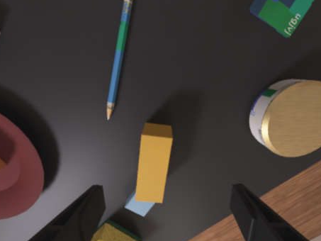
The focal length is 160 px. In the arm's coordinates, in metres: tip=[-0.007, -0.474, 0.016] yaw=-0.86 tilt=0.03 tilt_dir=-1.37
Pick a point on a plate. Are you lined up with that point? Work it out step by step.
Plate: at (8, 145)
Where the gripper would land: (165, 141)
Offset right in the image: about -0.190 m
Offset up in the image: about -0.017 m
Image right, in the arm's axes = (cos(yaw), sin(yaw)) = (cos(-0.86), sin(-0.86)) = (0.652, -0.758)
Image up, in the arm's axes = (-sin(yaw), cos(yaw)) = (0.758, 0.652)
Move = offset right * image right + offset up * image up = -0.190 * (0.652, -0.758) + (-0.017) * (0.758, 0.652) = (-0.137, 0.133) m
Goal = tip + move = (-0.007, -0.474) + (-0.137, 0.133) = (-0.144, -0.341) m
Distance to move = sqrt((-0.137)^2 + 0.133^2) = 0.191 m
Lined up (within 0.02 m)? 0.191 >= 0.02, so no
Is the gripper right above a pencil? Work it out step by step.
Pencil: at (119, 54)
Where the gripper would land: (165, 141)
Offset right in the image: about -0.047 m
Offset up in the image: about 0.084 m
Image right, in the arm's axes = (cos(yaw), sin(yaw)) = (cos(-0.86), sin(-0.86)) = (0.652, -0.758)
Image up, in the arm's axes = (-sin(yaw), cos(yaw)) = (0.758, 0.652)
Move = offset right * image right + offset up * image up = -0.047 * (0.652, -0.758) + 0.084 * (0.758, 0.652) = (0.033, 0.090) m
Goal = tip + move = (-0.007, -0.474) + (0.033, 0.090) = (0.026, -0.384) m
Distance to move = sqrt(0.033^2 + 0.090^2) = 0.096 m
Lined up (within 0.02 m)? 0.096 >= 0.02, so no
